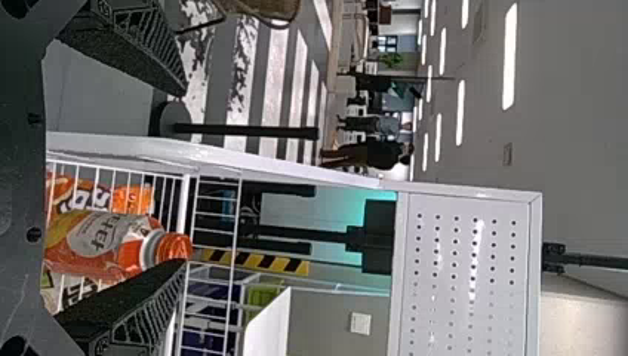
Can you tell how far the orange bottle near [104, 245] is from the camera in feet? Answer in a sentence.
That's 0.9 ft.
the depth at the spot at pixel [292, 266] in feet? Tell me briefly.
7.1 ft from the camera.
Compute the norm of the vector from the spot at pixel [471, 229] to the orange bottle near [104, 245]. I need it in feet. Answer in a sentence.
They're about 1.4 ft apart.
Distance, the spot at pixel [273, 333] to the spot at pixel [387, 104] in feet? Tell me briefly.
Around 25.6 ft, point to point.
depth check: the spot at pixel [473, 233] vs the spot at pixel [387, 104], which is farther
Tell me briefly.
The spot at pixel [387, 104], I'd say.
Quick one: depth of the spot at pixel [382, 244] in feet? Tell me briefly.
About 4.4 ft from the camera.
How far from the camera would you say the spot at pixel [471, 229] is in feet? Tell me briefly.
About 1.4 ft from the camera.
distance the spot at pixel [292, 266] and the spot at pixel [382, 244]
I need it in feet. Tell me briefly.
Straight line: 3.3 ft.
